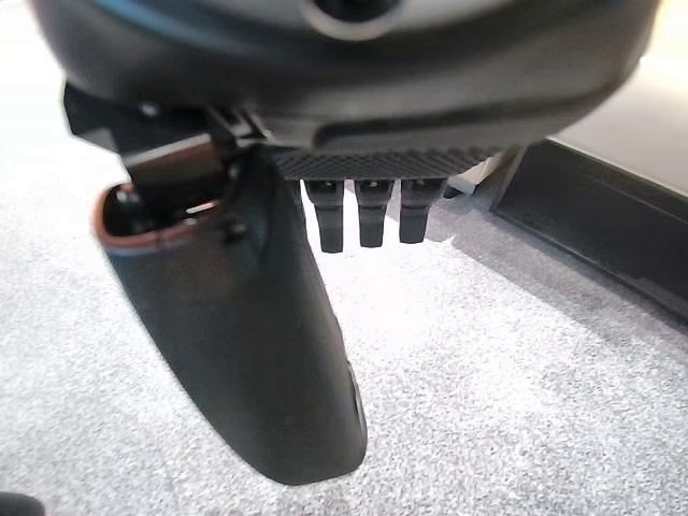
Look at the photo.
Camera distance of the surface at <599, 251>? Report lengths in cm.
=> 61.4 cm
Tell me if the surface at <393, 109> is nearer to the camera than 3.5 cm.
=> nope
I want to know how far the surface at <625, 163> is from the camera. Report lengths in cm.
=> 47.3 cm
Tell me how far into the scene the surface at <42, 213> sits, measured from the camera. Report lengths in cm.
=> 72.3 cm
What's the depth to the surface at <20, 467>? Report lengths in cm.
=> 40.1 cm
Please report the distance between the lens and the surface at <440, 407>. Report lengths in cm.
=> 43.1 cm
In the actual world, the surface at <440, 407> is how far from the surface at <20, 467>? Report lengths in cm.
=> 54.3 cm
